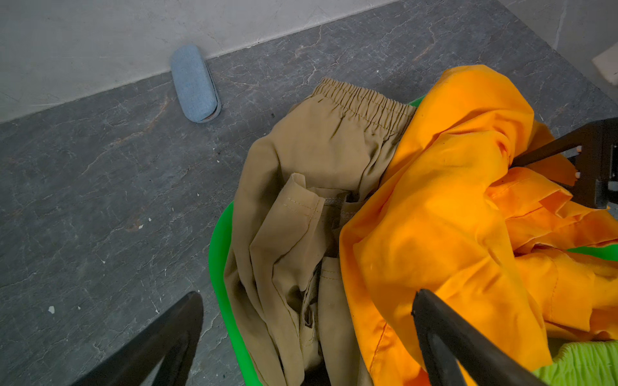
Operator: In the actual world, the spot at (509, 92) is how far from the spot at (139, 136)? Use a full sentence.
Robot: The actual distance between the spot at (509, 92) and the spot at (139, 136) is close to 0.501 meters.
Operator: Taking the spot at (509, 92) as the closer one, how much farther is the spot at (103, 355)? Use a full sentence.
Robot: The distance from the camera to the spot at (103, 355) exceeds that to the spot at (509, 92) by 0.058 meters.
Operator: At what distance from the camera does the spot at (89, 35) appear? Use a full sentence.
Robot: From the viewpoint of this photo, the spot at (89, 35) is 0.350 meters away.
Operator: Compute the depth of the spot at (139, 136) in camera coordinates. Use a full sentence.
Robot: In camera coordinates, the spot at (139, 136) has a depth of 0.366 meters.
